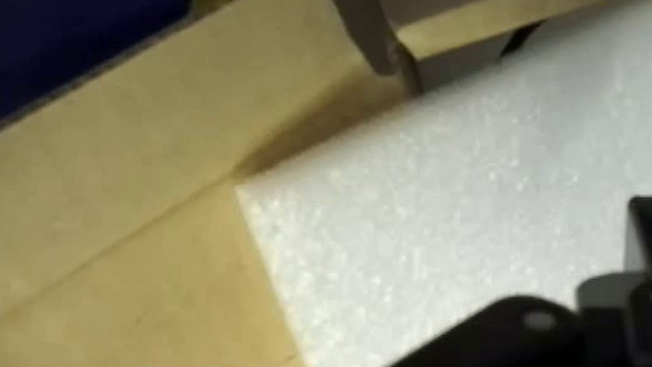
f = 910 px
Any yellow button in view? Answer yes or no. No
At which pixel can you see a white slab, and how far away, in cm? (464, 204), 19.1 cm
